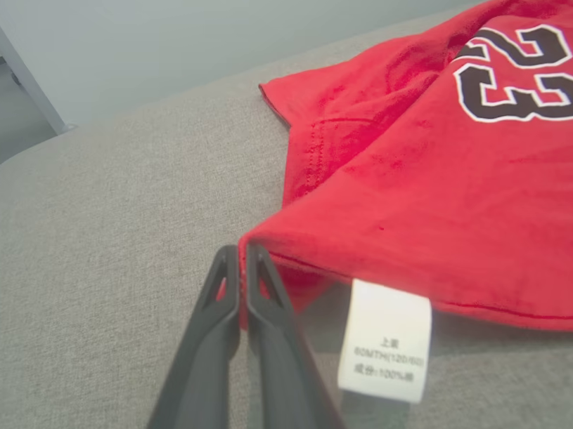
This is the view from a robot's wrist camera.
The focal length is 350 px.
[INFO] the pale wall at (221, 18) depth value: 0.571 m
[INFO] camera-to-pixel (192, 76) distance: 0.630 m
[INFO] greater camera distance (pixel (178, 305), pixel (201, 72)): pixel (201, 72)
[INFO] sensor-to-pixel (282, 250) distance: 0.115 m
[INFO] 3D distance between pixel (329, 123) and the pale wall at (221, 18): 0.485 m
[INFO] nearest pick (pixel (121, 415), pixel (279, 333)): pixel (279, 333)
